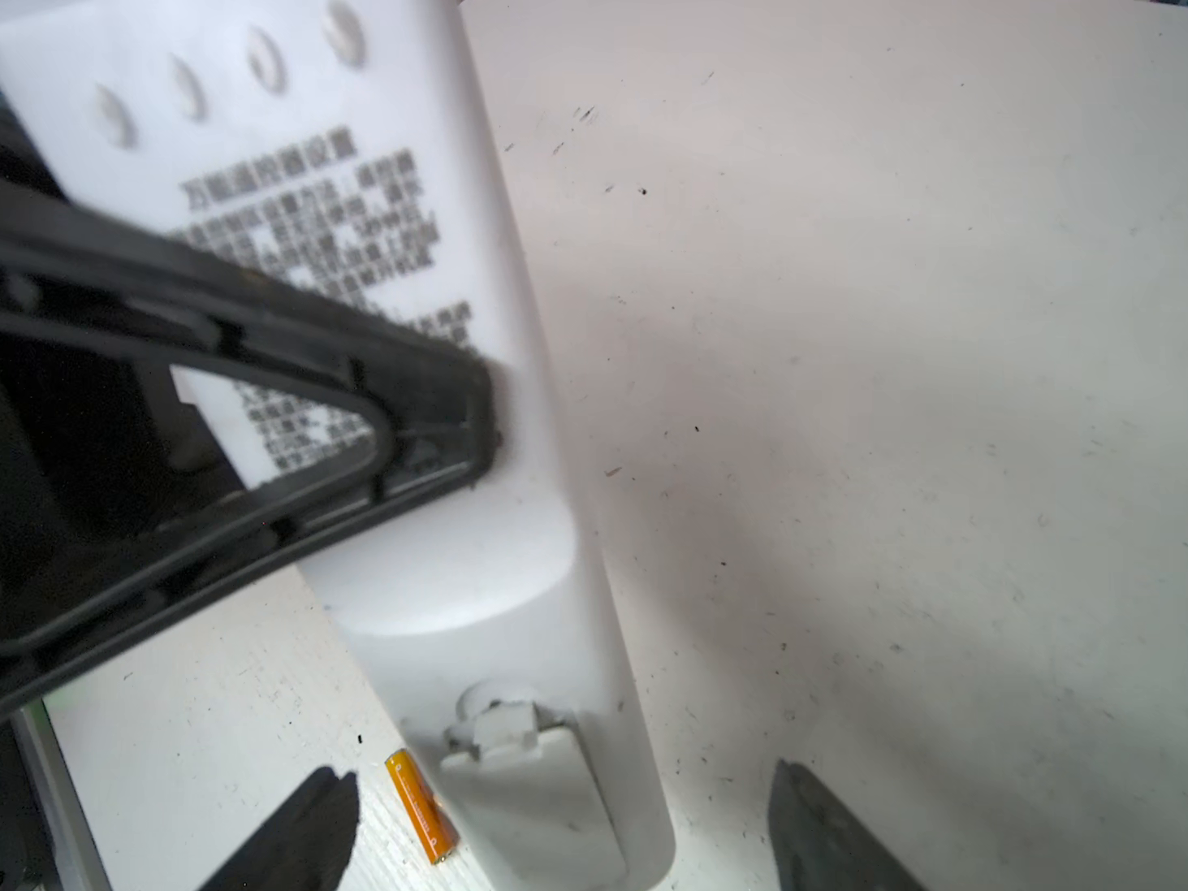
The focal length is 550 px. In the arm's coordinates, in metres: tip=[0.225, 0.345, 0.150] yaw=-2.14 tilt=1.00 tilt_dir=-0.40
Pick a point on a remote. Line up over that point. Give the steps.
Remote: at (507, 591)
Where the gripper would land: (568, 793)
Gap right in the picture: about -0.002 m
Gap up in the picture: about 0.026 m
Picture right, in the arm's axes = (cos(yaw), sin(yaw)) = (cos(-2.14), sin(-2.14)) = (-0.539, -0.842)
Picture up, in the arm's axes = (-sin(yaw), cos(yaw)) = (0.842, -0.539)
Move = gap right * picture right + gap up * picture up = -0.002 * (-0.539, -0.842) + 0.026 * (0.842, -0.539) = (0.023, -0.012) m
Goal = tip + move = (0.225, 0.345) + (0.023, -0.012) = (0.248, 0.333) m
Distance to move = sqrt(0.023^2 + (-0.012)^2) = 0.026 m
Lined up already (within 0.02 m)? 0.026 >= 0.02, so no
